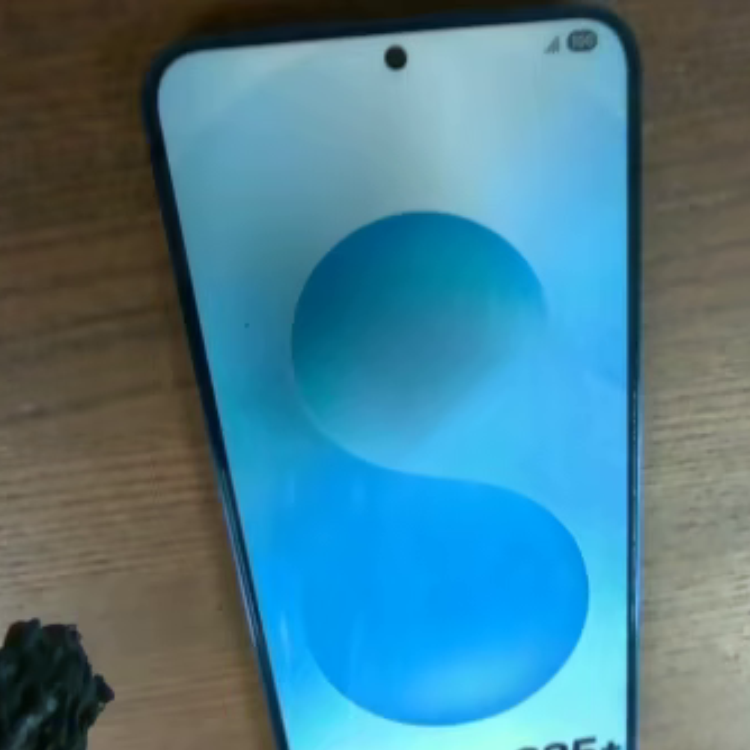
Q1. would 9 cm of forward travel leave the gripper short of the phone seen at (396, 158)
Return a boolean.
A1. False

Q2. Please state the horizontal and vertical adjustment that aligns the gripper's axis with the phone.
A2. Left: 0.6 cm, up: 5.7 cm.

